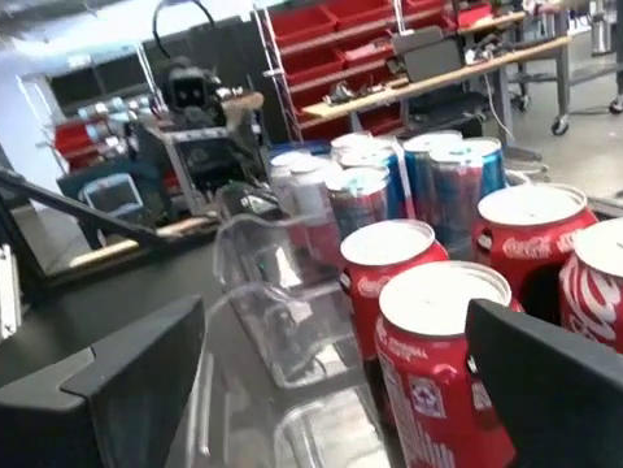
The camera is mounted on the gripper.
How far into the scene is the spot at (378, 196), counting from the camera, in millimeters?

323 millimeters

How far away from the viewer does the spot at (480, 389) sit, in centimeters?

16.1 centimeters

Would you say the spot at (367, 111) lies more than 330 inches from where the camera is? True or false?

false

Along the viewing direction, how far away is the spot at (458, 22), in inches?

128.6 inches

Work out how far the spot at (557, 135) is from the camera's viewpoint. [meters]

3.302 meters

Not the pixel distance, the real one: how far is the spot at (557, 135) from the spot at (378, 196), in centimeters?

357.9 centimeters

